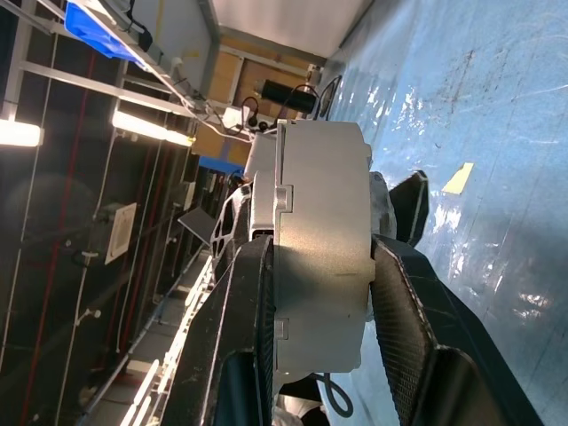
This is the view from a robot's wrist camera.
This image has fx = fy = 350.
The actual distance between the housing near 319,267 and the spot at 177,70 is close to 86.9 centimeters.
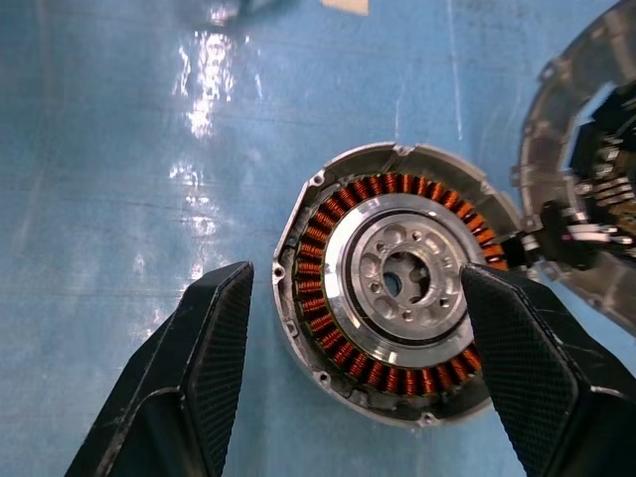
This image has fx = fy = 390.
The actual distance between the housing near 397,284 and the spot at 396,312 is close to 1.6 centimeters.
